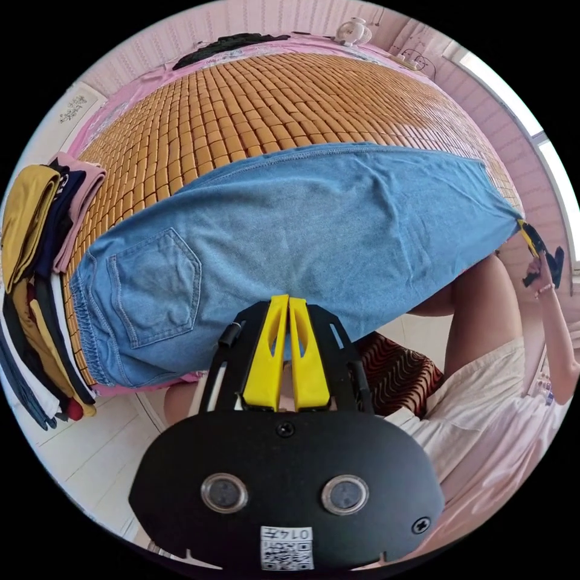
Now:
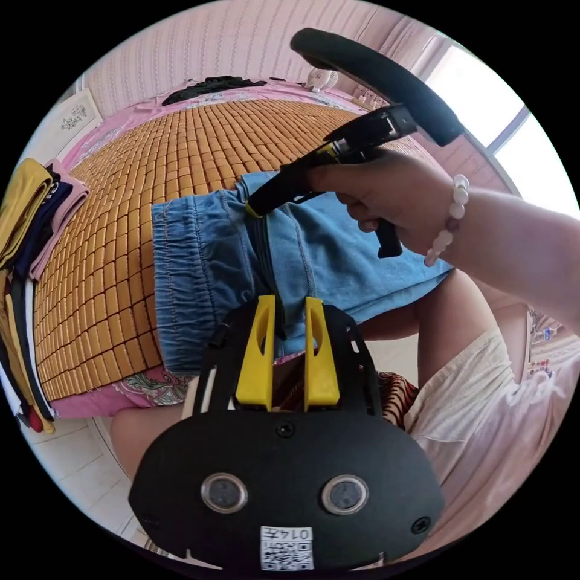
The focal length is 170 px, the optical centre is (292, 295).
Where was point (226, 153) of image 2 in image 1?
[261, 113]
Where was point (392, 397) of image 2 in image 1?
[420, 380]
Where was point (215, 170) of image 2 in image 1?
[252, 134]
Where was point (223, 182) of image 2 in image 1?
[263, 148]
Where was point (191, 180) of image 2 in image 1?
[225, 146]
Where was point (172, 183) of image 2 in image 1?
[202, 151]
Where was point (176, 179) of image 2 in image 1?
[206, 147]
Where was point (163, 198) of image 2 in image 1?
[194, 170]
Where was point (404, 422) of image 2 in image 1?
[427, 404]
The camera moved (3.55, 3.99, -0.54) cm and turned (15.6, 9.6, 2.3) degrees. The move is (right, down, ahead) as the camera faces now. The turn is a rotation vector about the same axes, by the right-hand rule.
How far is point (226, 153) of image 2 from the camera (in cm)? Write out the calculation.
Match in image 1: (261, 113)
Lens distortion: too large to triangulate
Estimated depth ≈ 30.0 cm
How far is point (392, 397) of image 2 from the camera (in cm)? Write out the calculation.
Match in image 1: (420, 380)
Lens distortion: too large to triangulate
Estimated depth ≈ 24.4 cm
